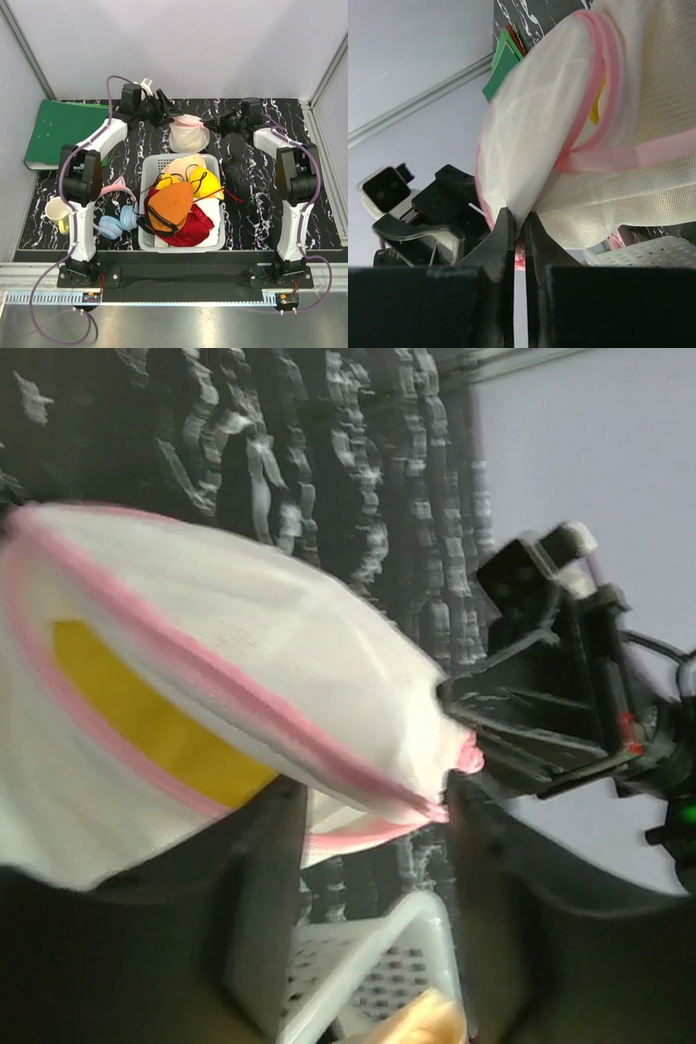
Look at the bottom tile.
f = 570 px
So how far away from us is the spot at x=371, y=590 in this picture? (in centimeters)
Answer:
Around 44.9 centimeters.
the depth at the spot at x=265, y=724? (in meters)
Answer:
0.140 meters from the camera.
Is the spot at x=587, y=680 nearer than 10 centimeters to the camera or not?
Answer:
no
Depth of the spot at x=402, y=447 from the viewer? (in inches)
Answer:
Its depth is about 19.1 inches.
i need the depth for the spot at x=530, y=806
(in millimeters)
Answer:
I'd estimate 816 millimeters.
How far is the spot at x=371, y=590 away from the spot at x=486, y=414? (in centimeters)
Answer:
Close to 39.2 centimeters.
